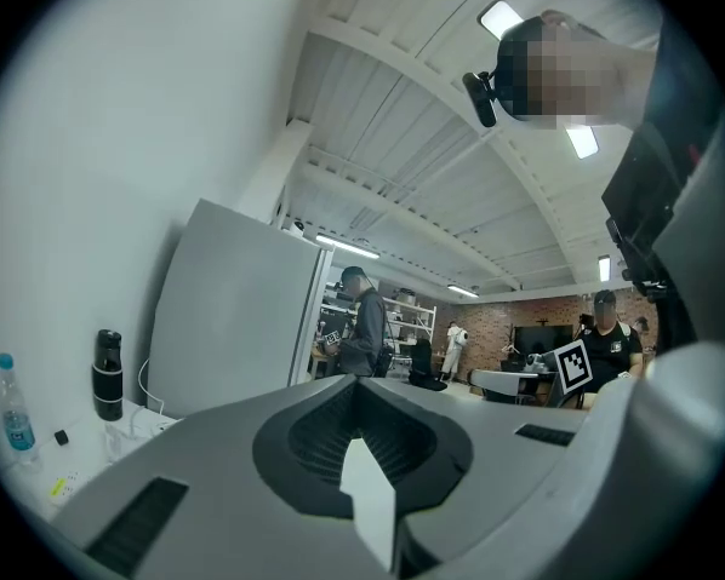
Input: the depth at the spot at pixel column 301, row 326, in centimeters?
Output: 67.4 centimeters
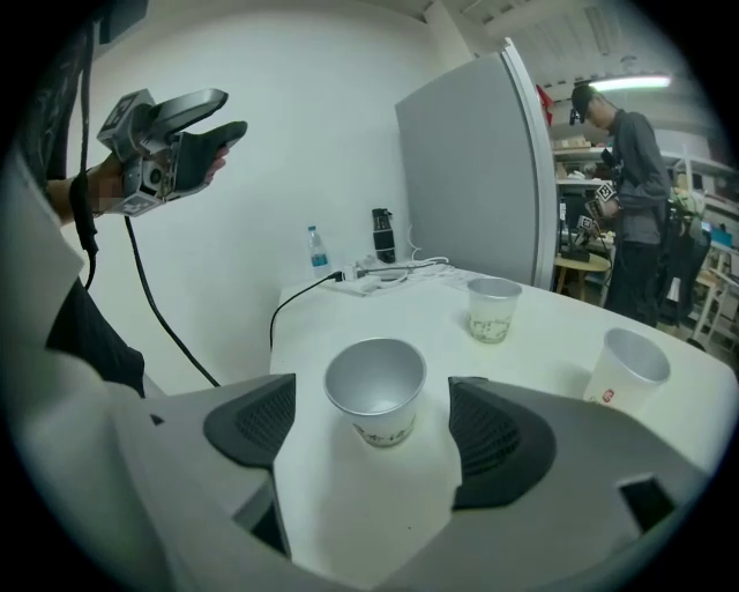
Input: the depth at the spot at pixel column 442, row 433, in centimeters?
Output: 13.2 centimeters
